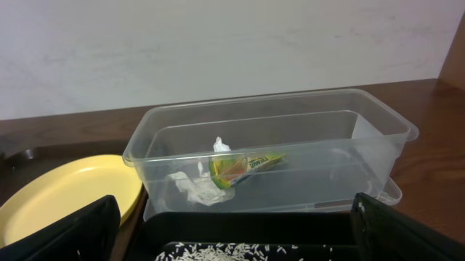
How deep is the yellow plate at pixel <94, 177> relative to the fingertips, in the gripper's pointing direction?
(A) 241 millimetres
(B) 166 millimetres
(C) 114 millimetres

(A) 241 millimetres

is the yellow plate at pixel <94, 177> on the gripper's right side
(A) Yes
(B) No

(B) No

